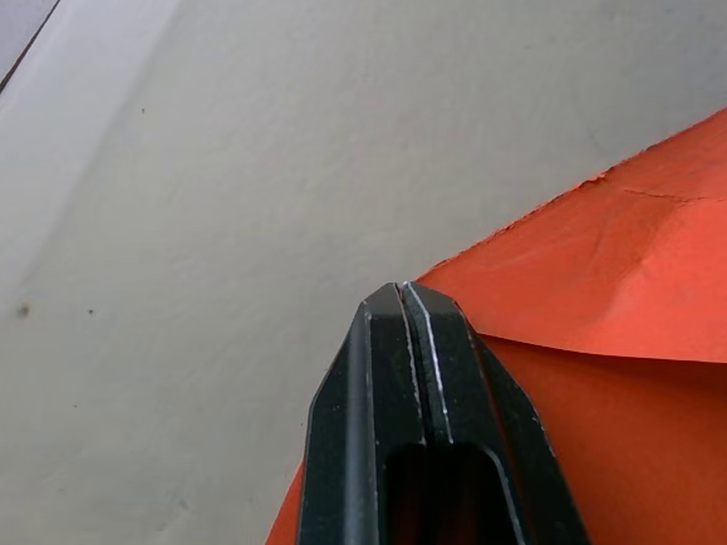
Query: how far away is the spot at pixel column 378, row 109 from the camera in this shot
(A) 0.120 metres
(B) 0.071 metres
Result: A
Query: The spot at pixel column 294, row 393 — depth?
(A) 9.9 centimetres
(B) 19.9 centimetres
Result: A
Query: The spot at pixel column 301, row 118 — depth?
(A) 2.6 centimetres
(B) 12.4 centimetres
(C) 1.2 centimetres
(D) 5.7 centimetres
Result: B
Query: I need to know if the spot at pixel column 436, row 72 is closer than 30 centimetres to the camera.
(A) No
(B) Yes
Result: B
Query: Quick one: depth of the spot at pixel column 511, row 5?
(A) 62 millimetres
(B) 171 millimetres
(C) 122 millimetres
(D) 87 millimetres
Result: C
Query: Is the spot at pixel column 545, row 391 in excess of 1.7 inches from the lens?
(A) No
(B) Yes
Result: B
